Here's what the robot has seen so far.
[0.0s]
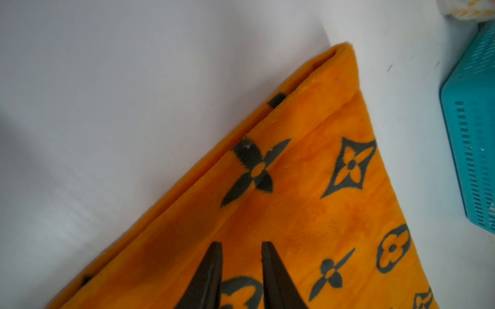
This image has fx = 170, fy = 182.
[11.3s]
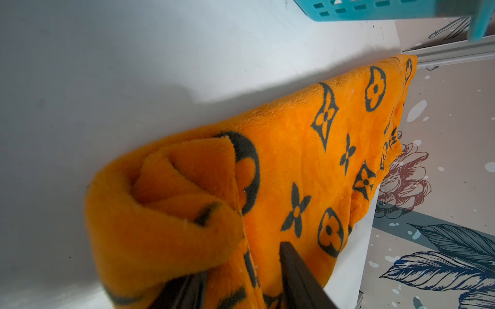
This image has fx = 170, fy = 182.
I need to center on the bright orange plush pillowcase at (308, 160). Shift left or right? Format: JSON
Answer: {"estimate": "right"}
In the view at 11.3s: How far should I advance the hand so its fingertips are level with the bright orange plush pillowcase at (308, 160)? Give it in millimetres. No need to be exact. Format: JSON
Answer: {"estimate_mm": 80}
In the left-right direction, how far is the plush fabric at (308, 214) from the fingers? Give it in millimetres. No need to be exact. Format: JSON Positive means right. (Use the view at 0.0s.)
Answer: {"right_mm": 51}
